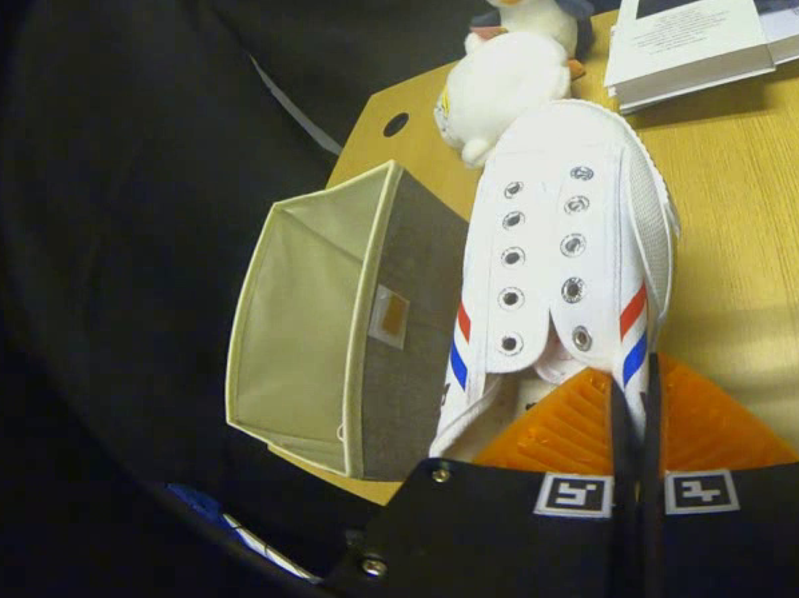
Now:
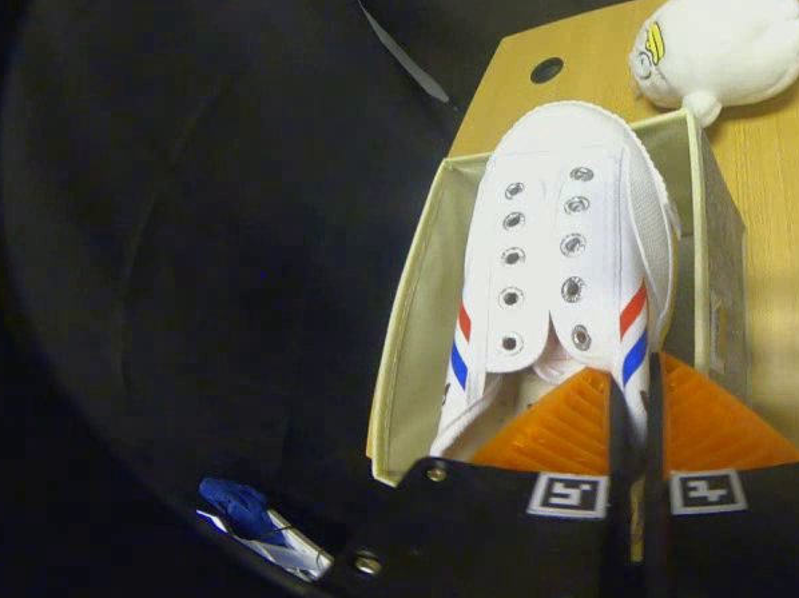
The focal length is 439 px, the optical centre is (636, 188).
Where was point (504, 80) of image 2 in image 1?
[365, 134]
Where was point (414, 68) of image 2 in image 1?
[307, 122]
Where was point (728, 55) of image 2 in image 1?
[494, 106]
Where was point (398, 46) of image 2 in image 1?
[291, 101]
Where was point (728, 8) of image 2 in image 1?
[497, 64]
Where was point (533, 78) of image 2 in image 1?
[385, 131]
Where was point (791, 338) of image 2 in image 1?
hidden
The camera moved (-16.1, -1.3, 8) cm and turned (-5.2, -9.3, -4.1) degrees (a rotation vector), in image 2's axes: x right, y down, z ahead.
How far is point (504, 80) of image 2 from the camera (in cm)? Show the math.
In image 1: (365, 134)
Lens distortion: too large to triangulate
Depth ≈ 72.2 cm
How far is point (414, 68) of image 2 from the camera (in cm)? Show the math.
In image 1: (307, 122)
Lens distortion: too large to triangulate
Depth ≈ 94.0 cm
